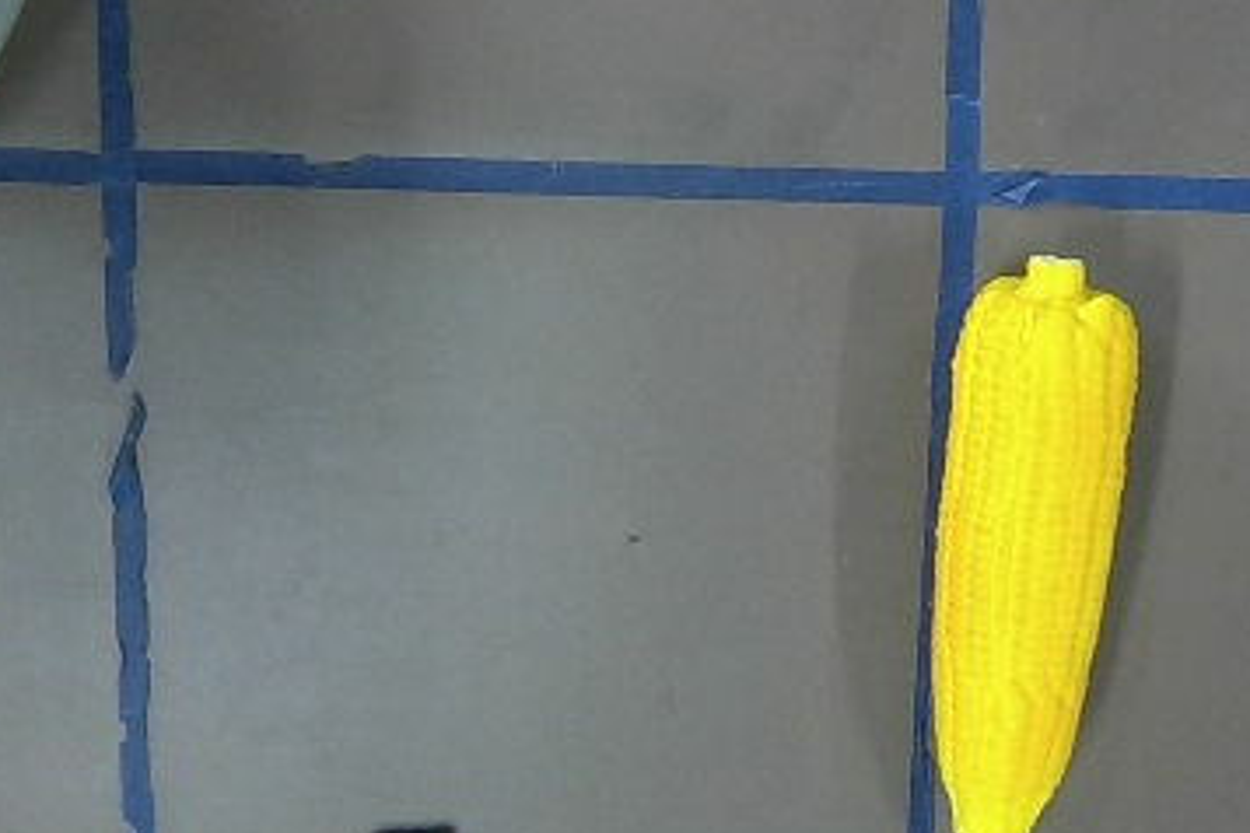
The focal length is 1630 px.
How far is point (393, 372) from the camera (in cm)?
47.6
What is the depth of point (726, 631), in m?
0.49
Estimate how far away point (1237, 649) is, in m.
0.49
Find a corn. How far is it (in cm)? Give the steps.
Pixel: (1048, 351)
Edge pixels: (941, 561), (1108, 578)
Size in the image = √((1108 − 941)² + (578 − 561)²) = 168 px
Real size ≈ 4.6 cm
Depth = focal length × real size ÷ size in the image = 1630 × 4.6 ÷ 168 = 44.6 cm
